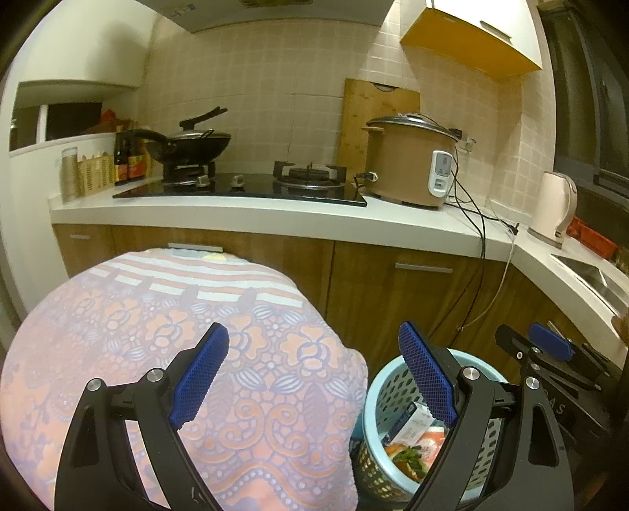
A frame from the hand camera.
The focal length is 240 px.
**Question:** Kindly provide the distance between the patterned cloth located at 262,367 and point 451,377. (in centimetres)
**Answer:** Roughly 22.9 cm in a straight line.

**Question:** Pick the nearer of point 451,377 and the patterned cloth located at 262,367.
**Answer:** Should be point 451,377.

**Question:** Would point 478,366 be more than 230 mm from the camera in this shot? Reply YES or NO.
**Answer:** YES.

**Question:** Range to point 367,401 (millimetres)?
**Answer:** Estimated at 274 mm.

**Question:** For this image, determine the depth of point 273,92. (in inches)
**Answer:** Somewhere near 32.2 in.

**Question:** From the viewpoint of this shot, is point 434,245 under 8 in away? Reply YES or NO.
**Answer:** NO.

